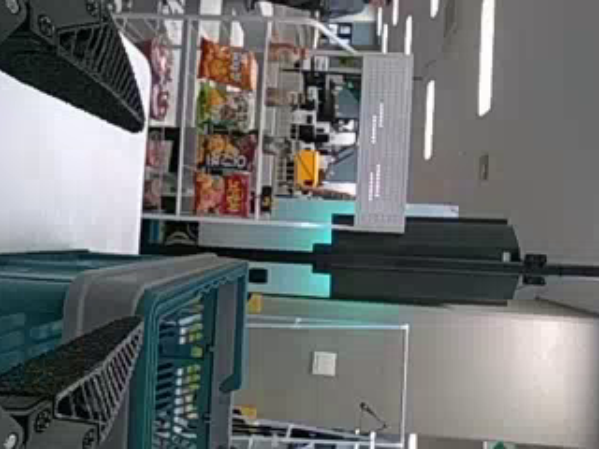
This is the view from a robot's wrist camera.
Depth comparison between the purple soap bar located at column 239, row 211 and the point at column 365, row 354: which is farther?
not in this picture
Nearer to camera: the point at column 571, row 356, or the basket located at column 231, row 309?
basket located at column 231, row 309
